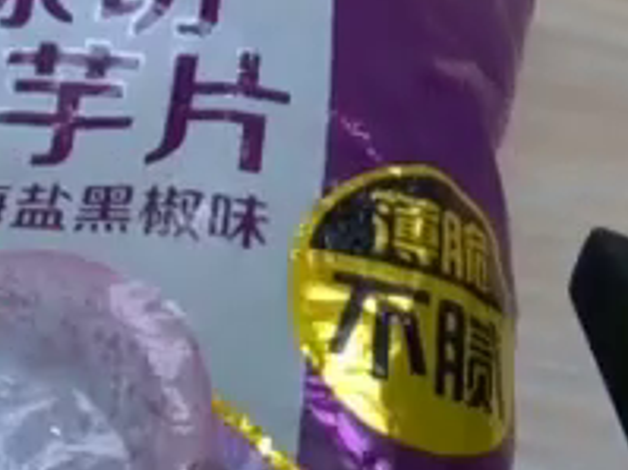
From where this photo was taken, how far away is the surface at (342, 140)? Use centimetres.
12.6 centimetres
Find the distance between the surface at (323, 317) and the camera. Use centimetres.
11.6 centimetres
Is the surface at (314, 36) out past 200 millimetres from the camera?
no
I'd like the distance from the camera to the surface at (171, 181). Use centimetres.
11.7 centimetres
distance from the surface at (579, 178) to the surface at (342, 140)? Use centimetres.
11.3 centimetres
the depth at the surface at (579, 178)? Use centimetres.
22.7 centimetres
